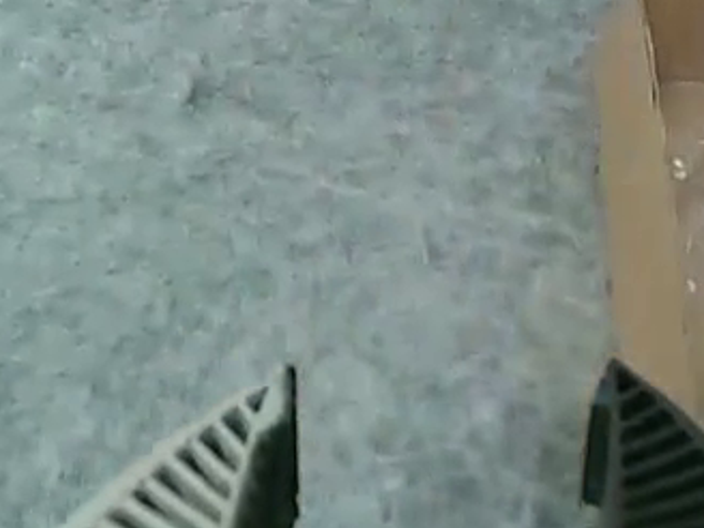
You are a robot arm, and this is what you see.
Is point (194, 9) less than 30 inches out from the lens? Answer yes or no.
Yes

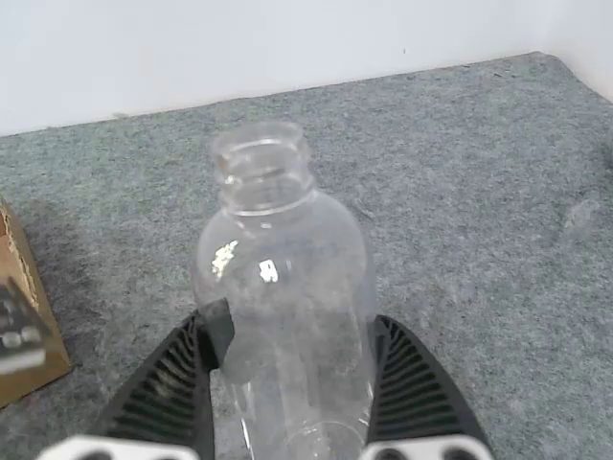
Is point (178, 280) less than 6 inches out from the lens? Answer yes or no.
No

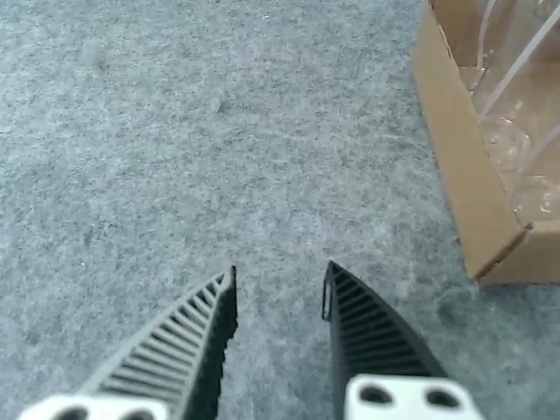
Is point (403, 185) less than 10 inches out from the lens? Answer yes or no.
Yes

